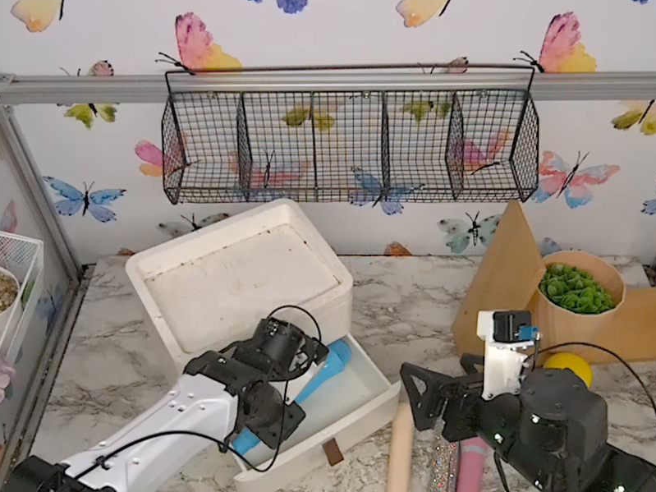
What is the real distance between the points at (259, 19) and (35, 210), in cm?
52.9
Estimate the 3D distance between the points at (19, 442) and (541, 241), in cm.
103.3
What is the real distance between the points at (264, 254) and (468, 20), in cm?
45.3
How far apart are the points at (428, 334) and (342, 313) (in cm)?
30.3
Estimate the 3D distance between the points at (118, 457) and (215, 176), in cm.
62.0
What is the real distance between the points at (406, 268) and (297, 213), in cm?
37.5
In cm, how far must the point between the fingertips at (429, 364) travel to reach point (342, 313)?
19.1
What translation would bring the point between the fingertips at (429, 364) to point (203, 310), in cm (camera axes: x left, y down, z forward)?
29.4, -6.7, 12.5
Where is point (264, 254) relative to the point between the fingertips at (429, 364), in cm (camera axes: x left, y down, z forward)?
21.7, -15.4, 19.5
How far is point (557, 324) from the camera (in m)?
0.931
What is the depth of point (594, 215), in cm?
116.4
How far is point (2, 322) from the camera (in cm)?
70.5
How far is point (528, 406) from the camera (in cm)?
53.4
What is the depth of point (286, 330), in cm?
71.7
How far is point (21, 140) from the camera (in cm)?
102.8
